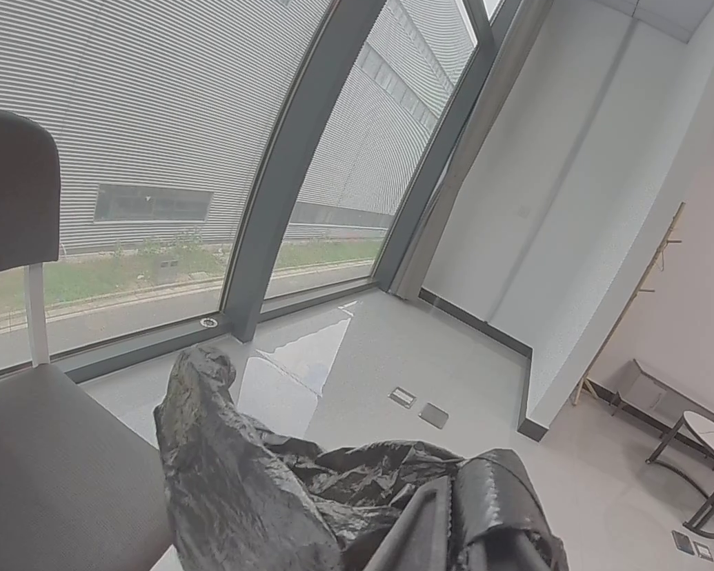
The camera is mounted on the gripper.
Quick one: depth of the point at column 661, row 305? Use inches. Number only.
80.0
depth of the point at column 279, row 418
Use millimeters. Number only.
1220
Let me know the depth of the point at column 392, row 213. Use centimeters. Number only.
258.1
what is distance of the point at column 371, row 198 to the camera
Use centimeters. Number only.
219.8
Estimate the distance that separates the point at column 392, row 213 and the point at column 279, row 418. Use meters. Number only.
1.760
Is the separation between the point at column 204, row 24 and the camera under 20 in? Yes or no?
No.
